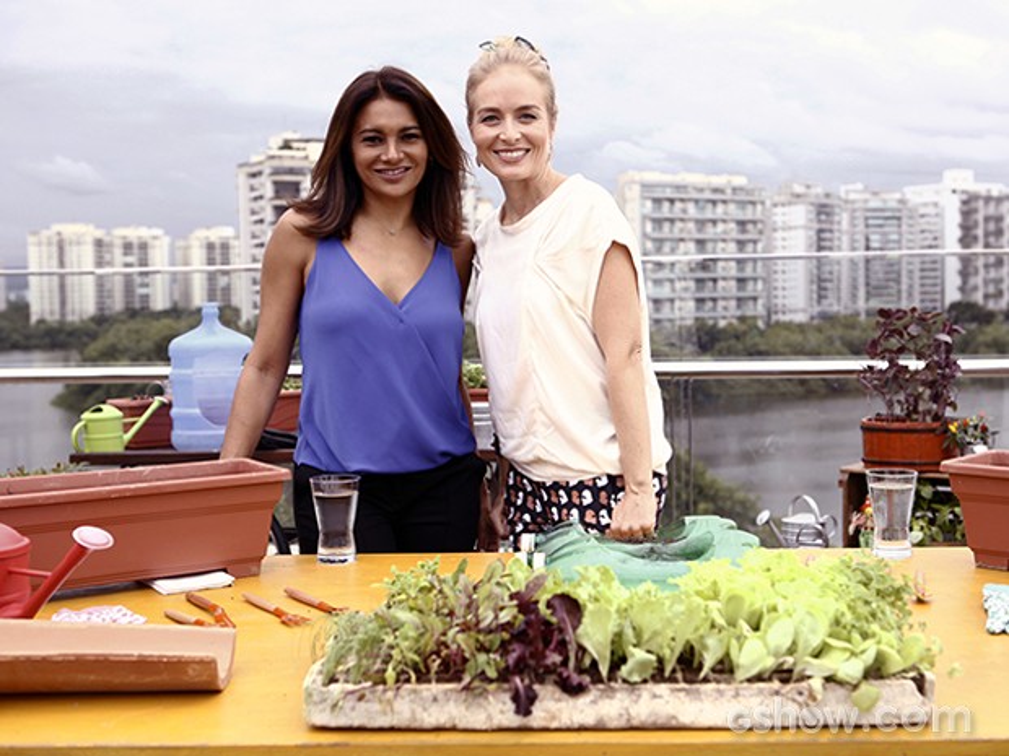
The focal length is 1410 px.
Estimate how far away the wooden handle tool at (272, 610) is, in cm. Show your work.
Edge pixels: (241, 595), (307, 622)
Actual span across the view: about 8.7 cm
Span in the image = sqrt((307 - 241)^2 + (622 - 595)^2) = 71 px
Distance = focal length * actual span / span in the image = 1410 * 8.7 / 71 = 172.8 cm
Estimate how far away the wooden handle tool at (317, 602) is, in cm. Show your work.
Edge pixels: (284, 589), (340, 613)
Actual span across the view: about 7.7 cm
Span in the image = sqrt((340 - 284)^2 + (613 - 589)^2) = 61 px
Distance = focal length * actual span / span in the image = 1410 * 7.7 / 61 = 178.0 cm
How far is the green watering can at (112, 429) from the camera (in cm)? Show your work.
Edge pixels: (81, 415), (168, 403)
Actual span across the view: about 26.1 cm
Span in the image = sqrt((168 - 81)^2 + (415 - 403)^2) = 88 px
Distance = focal length * actual span / span in the image = 1410 * 26.1 / 88 = 418.2 cm
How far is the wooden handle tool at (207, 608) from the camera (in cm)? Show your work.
Edge pixels: (189, 591), (234, 627)
Actual span across the view: about 7.2 cm
Span in the image = sqrt((234 - 189)^2 + (627 - 591)^2) = 58 px
Distance = focal length * actual span / span in the image = 1410 * 7.2 / 58 = 175.0 cm
